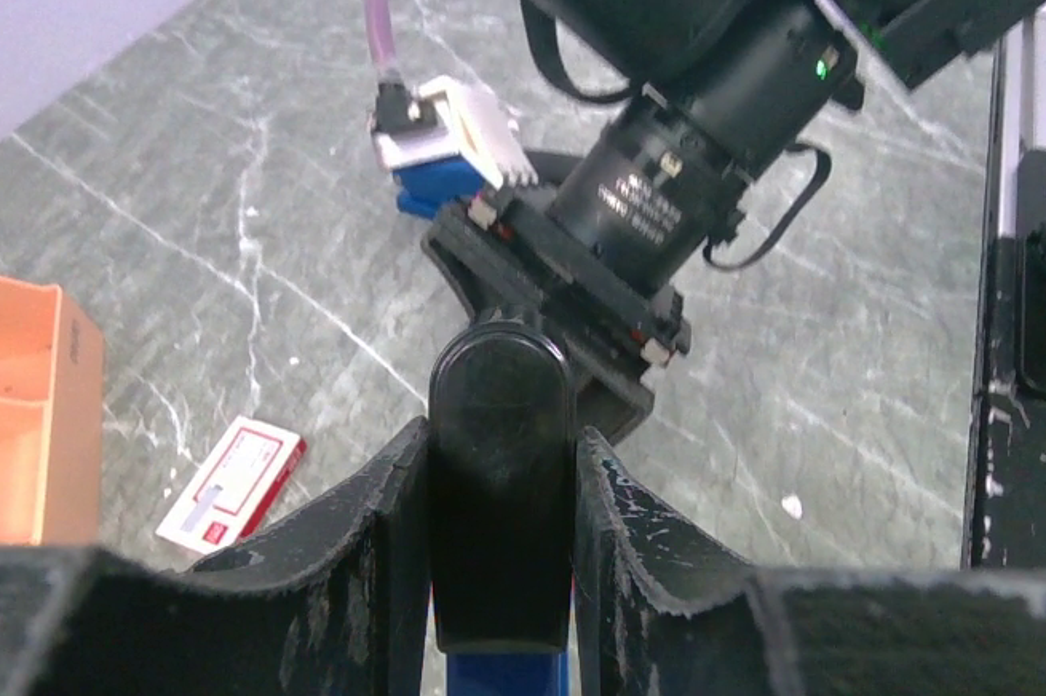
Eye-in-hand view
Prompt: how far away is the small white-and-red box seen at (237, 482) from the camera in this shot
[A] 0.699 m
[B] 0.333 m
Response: B

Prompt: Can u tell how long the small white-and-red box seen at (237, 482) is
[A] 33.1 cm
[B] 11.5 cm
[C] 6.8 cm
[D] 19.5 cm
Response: C

